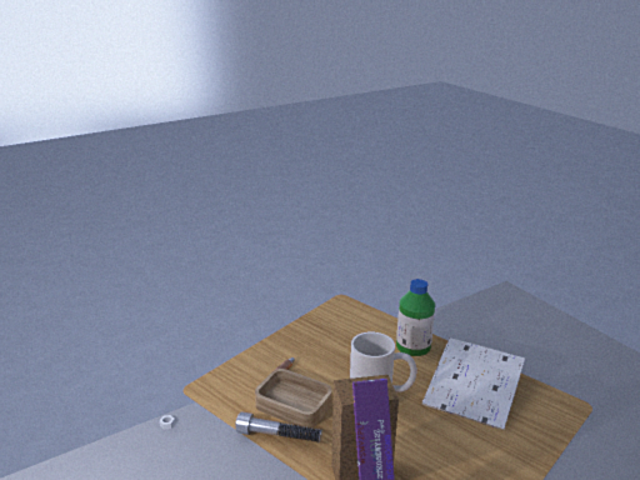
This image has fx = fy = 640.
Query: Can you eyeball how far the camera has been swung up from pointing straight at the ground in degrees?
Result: 64 deg
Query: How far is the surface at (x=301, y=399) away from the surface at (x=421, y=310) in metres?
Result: 0.254 m
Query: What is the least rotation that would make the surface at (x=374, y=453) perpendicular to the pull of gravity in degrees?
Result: 63 deg
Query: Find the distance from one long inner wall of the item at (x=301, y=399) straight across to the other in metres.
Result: 0.068 m
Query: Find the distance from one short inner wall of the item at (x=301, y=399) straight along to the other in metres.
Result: 0.097 m
